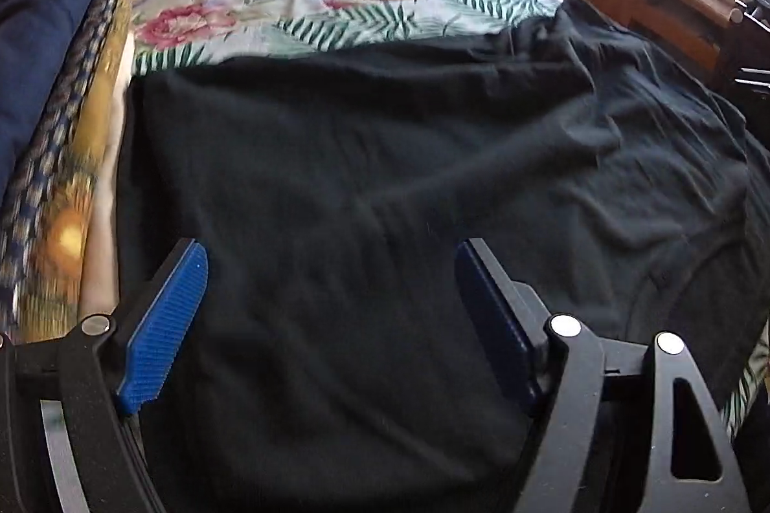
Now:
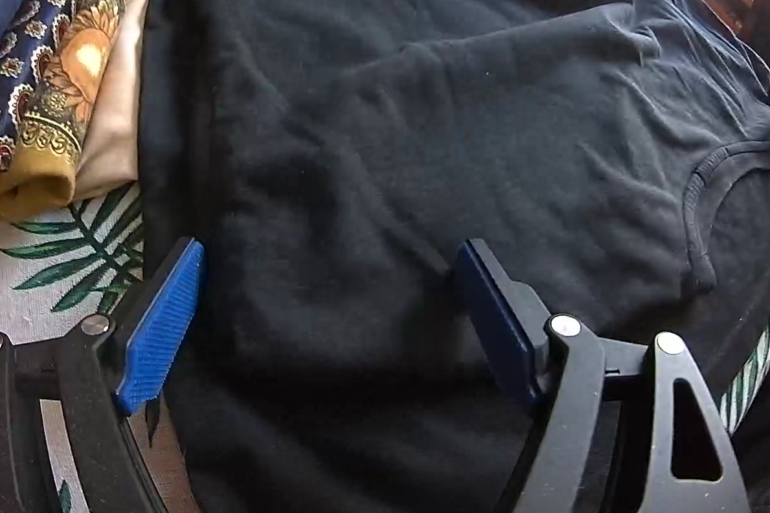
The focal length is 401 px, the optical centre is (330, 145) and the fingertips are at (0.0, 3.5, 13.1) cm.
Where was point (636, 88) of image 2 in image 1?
[589, 199]
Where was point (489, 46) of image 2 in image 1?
[432, 198]
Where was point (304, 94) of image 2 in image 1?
[260, 269]
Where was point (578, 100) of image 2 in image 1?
[524, 232]
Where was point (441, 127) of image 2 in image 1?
[380, 293]
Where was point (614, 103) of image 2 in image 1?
[563, 225]
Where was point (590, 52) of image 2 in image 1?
[542, 173]
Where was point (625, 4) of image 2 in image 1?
[586, 95]
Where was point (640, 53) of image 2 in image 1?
[596, 156]
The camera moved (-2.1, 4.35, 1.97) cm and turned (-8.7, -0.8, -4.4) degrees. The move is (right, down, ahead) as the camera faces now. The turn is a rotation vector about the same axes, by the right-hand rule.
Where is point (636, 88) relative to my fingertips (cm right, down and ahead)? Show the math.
In image 1: (589, 199)
Lens distortion: too large to triangulate
Estimated depth ≈ 16.8 cm
Right of the camera ≈ 16.6 cm
Down from the camera ≈ -3.1 cm
Offset = (right, down, depth) - fingertips = (16.6, -3.1, 16.8) - (0.0, 3.5, 13.1) = (16.6, -6.6, 3.7) cm
Between the fingers? no
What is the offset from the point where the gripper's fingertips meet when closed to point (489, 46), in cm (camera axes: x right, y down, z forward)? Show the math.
In image 1: (432, 198)
Lens distortion: too large to triangulate
Estimated depth ≈ 16.6 cm
Right of the camera ≈ 7.2 cm
Down from the camera ≈ -4.4 cm
Offset = (right, down, depth) - fingertips = (7.2, -4.4, 16.6) - (0.0, 3.5, 13.1) = (7.2, -7.9, 3.5) cm
Between the fingers? no
